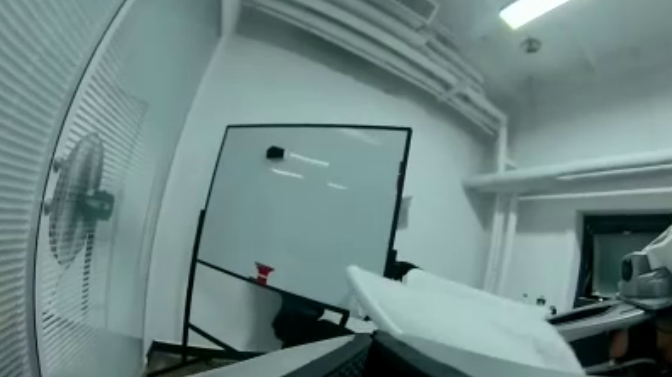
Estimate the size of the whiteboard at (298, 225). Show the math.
True size ≈ 84.4 cm
Edges: (285, 291), (318, 126)
Size in the image = √((318 - 285)² + (291 - 126)²) = 168 px
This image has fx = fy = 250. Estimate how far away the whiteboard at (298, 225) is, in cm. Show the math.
Distance = focal length · true size / size in the image = 250 · 84.4 / 168 = 125.6 cm
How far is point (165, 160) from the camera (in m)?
1.232
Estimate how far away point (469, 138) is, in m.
2.985
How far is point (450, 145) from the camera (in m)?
2.821
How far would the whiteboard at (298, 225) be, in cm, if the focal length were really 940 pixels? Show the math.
Distance = focal length · true size / size in the image = 940 · 84.4 / 168 = 472.2 cm
